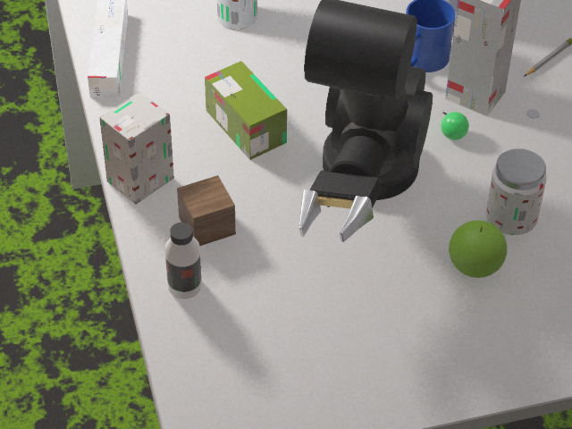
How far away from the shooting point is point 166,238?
2110 mm

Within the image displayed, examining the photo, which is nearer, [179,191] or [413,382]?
[413,382]

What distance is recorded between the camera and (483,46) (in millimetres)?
2187

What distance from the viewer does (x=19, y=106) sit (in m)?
3.270

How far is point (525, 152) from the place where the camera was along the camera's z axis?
2076mm

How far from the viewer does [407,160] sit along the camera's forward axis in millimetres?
2044

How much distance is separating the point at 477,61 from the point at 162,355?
2.172 feet

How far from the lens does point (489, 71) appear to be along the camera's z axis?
2214 millimetres

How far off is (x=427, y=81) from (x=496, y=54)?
0.568 feet

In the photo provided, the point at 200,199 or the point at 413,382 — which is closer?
the point at 413,382

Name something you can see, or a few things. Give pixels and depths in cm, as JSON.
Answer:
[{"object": "mug", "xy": [432, 33], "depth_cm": 228.3}, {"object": "jar", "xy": [517, 191], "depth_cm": 205.0}]

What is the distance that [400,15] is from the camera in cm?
184.9

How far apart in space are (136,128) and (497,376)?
604 mm

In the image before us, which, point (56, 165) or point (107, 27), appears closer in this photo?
point (107, 27)

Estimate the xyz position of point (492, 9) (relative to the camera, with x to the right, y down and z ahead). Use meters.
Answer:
(0.298, -0.296, 2.130)

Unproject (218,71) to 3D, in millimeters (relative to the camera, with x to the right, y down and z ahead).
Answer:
(-102, -217, 2235)

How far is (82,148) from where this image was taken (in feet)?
9.933

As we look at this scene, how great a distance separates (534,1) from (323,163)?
1.755 feet
